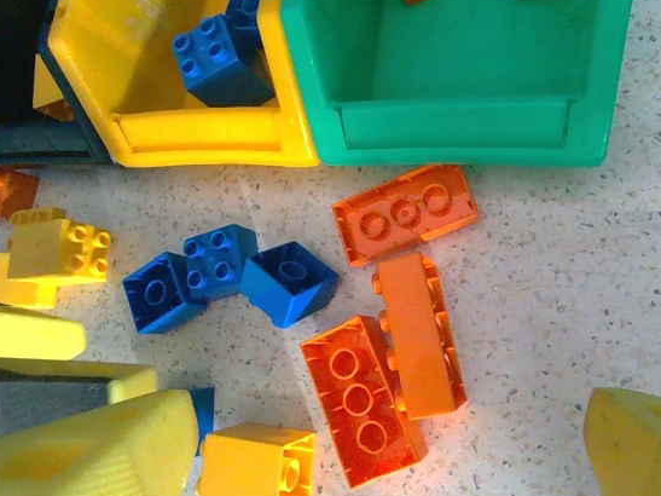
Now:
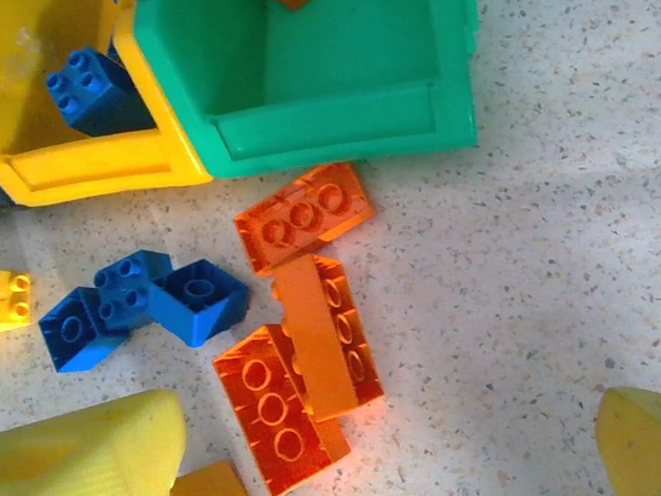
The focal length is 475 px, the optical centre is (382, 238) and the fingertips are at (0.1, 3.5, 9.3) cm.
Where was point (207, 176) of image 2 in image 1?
[315, 160]
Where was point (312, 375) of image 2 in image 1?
[409, 372]
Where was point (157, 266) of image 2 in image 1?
[247, 242]
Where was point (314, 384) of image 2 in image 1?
[411, 381]
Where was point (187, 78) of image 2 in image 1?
[321, 62]
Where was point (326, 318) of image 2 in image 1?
[430, 317]
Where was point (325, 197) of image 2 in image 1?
[429, 197]
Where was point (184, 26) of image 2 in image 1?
[323, 10]
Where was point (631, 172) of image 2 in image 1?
out of view
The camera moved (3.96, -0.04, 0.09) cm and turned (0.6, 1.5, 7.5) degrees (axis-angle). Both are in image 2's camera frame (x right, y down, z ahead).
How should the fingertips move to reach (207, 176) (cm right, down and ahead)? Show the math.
Match in image 1: (315, 160)
Lens distortion: small
Corrected for the turn = (315, 160) rotated by (-0.6, -1.5, -7.5) degrees = (293, 175)
Parallax in x = 293 - 207 = 86 px
Pixels from centre = 293 - 382 = -89 px
Depth = (focal length * move right - pixels from centre * move ahead) / parallax = (475 * 3.96 - (-89) * 0.09) / 86 = (1881 - (-8.01)) / 86 = 1889.01 / 86 = 22.0 cm
Right of the camera = (x - centre x) * depth / focal length = (207 - 382) * 22.0 / 475 = -8.1 cm
Down from the camera = (y - centre y) * depth / focal length = (176 - 238) * 22.0 / 475 = -2.9 cm
Offset = (right, down, depth) - fingertips = (-8.1, -2.9, 22.0) - (0.1, 3.5, 9.3) = (-8.2, -6.4, 12.7) cm
Between the fingers? no
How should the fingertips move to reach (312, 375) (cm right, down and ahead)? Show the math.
Match in image 1: (409, 372)
Lens distortion: small
Corrected for the turn = (409, 372) rotated by (-0.6, -1.5, -7.5) degrees = (414, 373)
Parallax in x = 414 - 312 = 102 px
Pixels from centre = 414 - 382 = 32 px
Depth = (focal length * move right - pixels from centre * move ahead) / parallax = (475 * 3.96 - 32 * 0.09) / 102 = (1881 - 2.88) / 102 = 1878.12 / 102 = 18.4 cm
Right of the camera = (x - centre x) * depth / focal length = (312 - 382) * 18.4 / 475 = -2.7 cm
Down from the camera = (y - centre y) * depth / focal length = (375 - 238) * 18.4 / 475 = 5.3 cm
Offset = (right, down, depth) - fingertips = (-2.7, 5.3, 18.4) - (0.1, 3.5, 9.3) = (-2.8, 1.8, 9.1) cm
Between the fingers? no
